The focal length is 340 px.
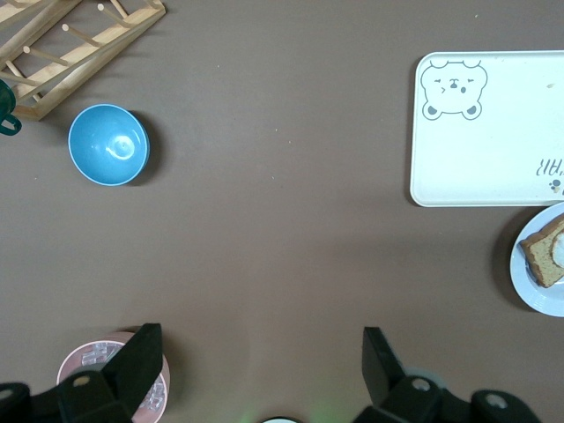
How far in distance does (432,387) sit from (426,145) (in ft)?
1.888

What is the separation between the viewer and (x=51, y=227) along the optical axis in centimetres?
64.9

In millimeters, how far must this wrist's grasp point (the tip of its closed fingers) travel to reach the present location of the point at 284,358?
567

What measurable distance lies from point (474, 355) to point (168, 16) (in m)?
0.858

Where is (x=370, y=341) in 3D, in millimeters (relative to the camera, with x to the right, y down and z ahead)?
(34, 50, 136)

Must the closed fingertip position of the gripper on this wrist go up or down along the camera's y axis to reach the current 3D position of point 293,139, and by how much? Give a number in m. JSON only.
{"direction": "up", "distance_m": 0.199}

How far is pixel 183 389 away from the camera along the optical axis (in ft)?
2.297

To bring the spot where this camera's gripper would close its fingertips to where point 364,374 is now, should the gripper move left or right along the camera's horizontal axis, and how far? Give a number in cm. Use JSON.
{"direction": "right", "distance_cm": 4.4}

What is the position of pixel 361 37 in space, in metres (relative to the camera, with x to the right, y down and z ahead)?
(0.133, -0.307, 0.585)

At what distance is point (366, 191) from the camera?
62.8cm

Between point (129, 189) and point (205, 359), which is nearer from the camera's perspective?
point (129, 189)

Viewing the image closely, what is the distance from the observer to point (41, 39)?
1.953 feet

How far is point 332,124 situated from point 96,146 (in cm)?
42.0

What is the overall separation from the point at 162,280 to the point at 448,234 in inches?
21.77

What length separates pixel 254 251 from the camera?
0.651m

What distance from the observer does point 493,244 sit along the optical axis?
642mm

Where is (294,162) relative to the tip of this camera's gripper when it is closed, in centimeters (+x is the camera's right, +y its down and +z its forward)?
(2.8, -15.8, 45.8)

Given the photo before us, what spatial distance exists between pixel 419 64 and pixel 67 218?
701mm

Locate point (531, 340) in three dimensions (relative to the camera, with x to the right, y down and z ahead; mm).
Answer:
(490, 249, 672)

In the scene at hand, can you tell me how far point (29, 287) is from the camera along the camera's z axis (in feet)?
2.195

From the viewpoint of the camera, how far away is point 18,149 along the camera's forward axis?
62.5 centimetres

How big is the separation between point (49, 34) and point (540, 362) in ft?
3.645

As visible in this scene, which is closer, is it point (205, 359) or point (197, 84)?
point (197, 84)

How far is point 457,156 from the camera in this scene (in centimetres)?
61.3

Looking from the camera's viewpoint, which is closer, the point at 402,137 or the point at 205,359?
the point at 402,137
